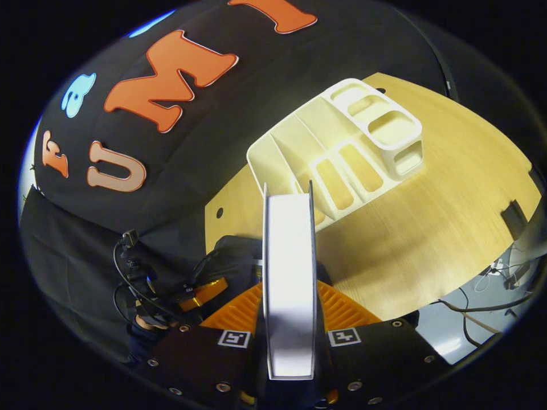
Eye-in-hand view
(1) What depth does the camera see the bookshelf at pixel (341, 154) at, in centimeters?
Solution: 46.1 cm
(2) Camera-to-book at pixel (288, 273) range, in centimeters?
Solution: 11.3 cm
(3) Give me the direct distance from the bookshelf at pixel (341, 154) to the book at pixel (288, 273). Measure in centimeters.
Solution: 44.3 cm
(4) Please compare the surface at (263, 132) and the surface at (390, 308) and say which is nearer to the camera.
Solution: the surface at (390, 308)
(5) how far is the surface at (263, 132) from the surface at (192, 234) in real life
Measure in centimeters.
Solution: 82.7 cm
